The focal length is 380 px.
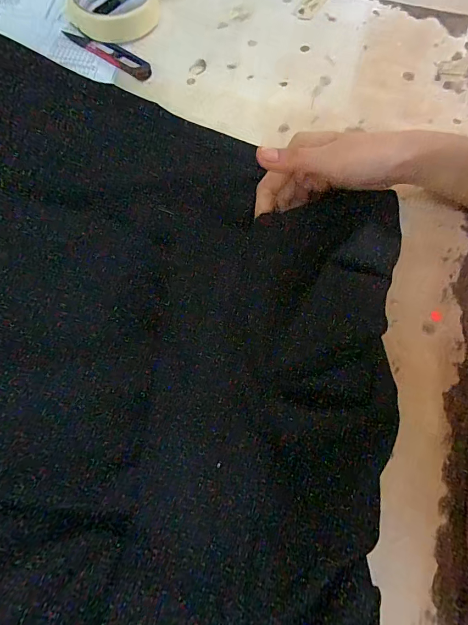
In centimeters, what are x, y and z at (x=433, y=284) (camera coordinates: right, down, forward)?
(17.0, -2.5, 31.6)

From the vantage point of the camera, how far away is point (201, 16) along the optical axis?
15.24 inches

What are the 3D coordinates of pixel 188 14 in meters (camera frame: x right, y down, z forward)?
(-0.050, -0.333, 0.387)

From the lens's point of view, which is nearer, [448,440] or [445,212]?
[448,440]

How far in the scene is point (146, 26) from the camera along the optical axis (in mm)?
367

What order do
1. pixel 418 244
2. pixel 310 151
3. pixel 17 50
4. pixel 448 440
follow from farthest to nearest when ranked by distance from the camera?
1. pixel 17 50
2. pixel 418 244
3. pixel 448 440
4. pixel 310 151

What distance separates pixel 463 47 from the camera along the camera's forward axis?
0.373m

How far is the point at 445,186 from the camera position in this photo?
0.977 ft

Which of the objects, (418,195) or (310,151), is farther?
(418,195)

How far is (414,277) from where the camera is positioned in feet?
1.044

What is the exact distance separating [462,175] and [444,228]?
0.171ft

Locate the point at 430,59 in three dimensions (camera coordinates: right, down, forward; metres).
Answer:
(0.210, -0.270, 0.369)

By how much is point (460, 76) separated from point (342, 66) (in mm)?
123

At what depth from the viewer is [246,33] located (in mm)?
381

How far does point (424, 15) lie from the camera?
0.383m

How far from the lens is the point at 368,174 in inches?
10.30

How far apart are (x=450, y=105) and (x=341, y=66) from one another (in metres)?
0.116

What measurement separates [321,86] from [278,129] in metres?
0.072

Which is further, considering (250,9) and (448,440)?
(250,9)

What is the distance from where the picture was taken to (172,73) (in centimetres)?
37.1

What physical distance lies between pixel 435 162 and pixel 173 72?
274 millimetres

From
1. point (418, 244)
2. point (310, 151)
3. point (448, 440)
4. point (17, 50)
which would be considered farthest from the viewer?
point (17, 50)

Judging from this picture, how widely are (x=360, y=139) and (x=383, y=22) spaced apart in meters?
0.240
